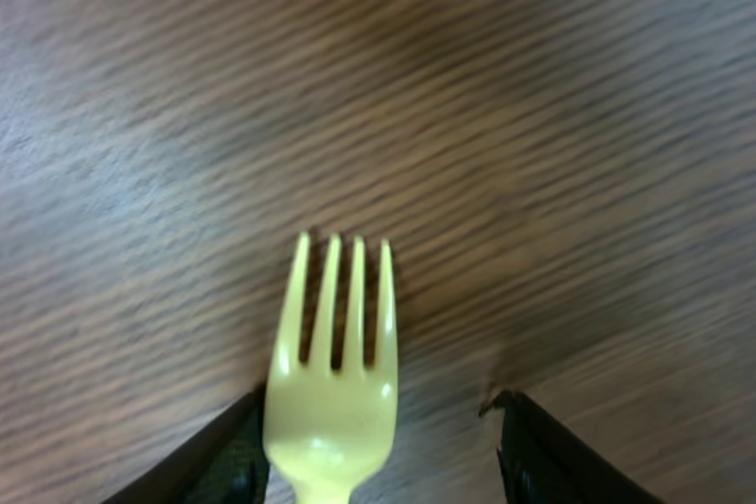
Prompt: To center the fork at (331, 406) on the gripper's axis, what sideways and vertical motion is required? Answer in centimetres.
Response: left by 1.1 cm, then up by 0.3 cm

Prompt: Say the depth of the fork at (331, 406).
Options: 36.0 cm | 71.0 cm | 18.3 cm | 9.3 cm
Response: 9.3 cm

